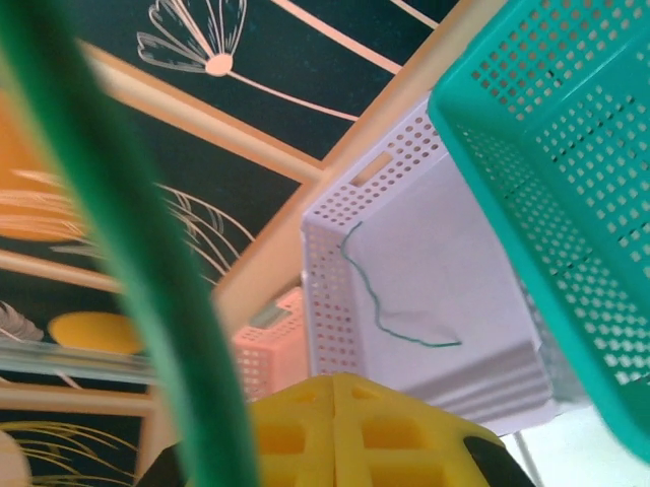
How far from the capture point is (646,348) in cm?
25.1

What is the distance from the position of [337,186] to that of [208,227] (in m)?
0.197

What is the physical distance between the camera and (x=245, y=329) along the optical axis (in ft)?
2.038

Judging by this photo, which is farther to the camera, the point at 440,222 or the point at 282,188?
the point at 282,188

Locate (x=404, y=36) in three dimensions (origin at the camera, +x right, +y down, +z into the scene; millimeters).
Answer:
(82, -218, 410)

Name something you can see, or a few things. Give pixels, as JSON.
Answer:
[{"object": "blurred green band", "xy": [122, 254]}]

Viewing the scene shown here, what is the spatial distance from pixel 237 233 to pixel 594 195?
1.460ft

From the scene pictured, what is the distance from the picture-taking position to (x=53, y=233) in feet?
1.781

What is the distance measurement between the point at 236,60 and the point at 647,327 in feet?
1.362

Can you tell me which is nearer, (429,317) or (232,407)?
(232,407)

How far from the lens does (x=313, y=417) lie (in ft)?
0.228

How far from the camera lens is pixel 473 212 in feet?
1.434

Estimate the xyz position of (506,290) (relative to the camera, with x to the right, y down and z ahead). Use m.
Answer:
(0.174, 0.041, 0.382)

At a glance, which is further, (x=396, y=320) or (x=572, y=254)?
(x=396, y=320)

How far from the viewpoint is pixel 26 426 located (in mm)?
690

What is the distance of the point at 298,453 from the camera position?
64 mm

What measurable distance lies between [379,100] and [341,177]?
0.347ft

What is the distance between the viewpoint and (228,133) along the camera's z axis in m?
0.465
